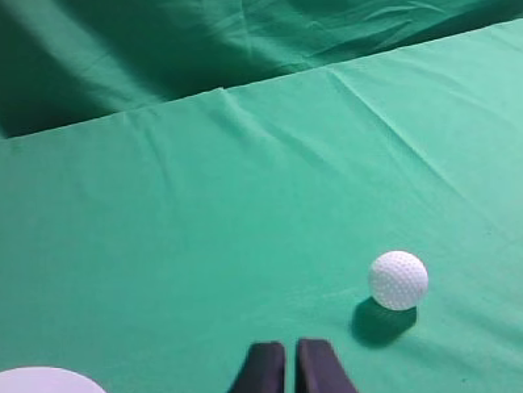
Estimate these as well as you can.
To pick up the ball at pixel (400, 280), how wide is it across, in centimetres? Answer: 3.5 centimetres, roughly.
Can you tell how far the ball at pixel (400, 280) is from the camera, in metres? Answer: Roughly 0.388 metres.
